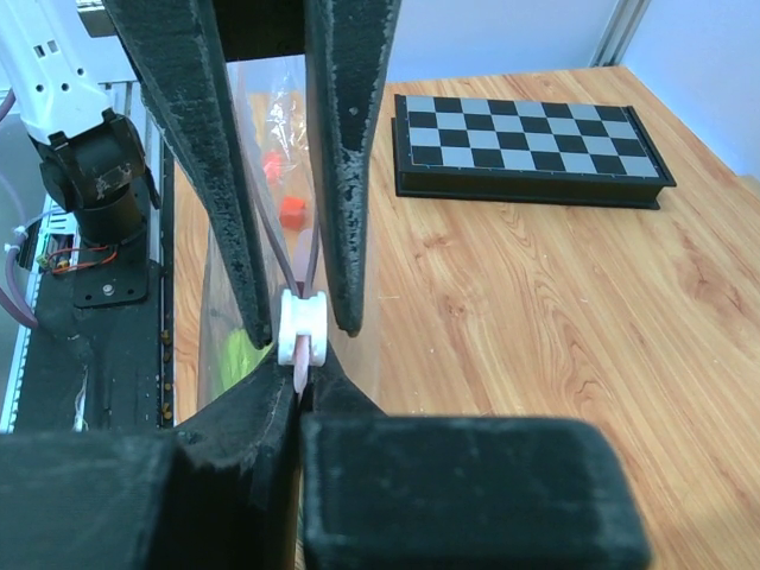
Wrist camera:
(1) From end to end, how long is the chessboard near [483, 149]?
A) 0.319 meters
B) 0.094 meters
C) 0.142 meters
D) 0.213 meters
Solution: A
